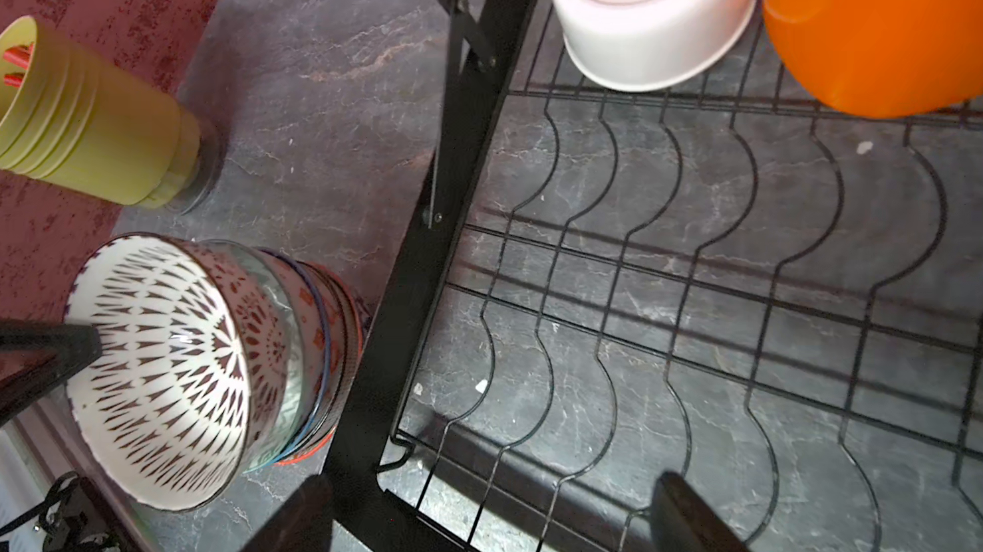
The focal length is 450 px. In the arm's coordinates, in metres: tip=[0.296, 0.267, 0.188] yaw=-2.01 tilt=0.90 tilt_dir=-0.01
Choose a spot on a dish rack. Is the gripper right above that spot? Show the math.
Dish rack: at (406, 287)
Where the gripper would land: (624, 446)
Offset right in the image ≈ -0.104 m
Offset up in the image ≈ 0.079 m
Image right, in the arm's axes = (cos(yaw), sin(yaw)) = (cos(-2.01), sin(-2.01)) = (-0.425, -0.905)
Image up, in the arm's axes = (-sin(yaw), cos(yaw)) = (0.905, -0.425)
Move = offset right * image right + offset up * image up = -0.104 * (-0.425, -0.905) + 0.079 * (0.905, -0.425) = (0.116, 0.061) m
New position = tip + move = (0.296, 0.267) + (0.116, 0.061) = (0.412, 0.328) m
Length of the move = sqrt(0.116^2 + 0.061^2) = 0.131 m
Lined up (within 0.02 m)? 0.131 >= 0.02, so no
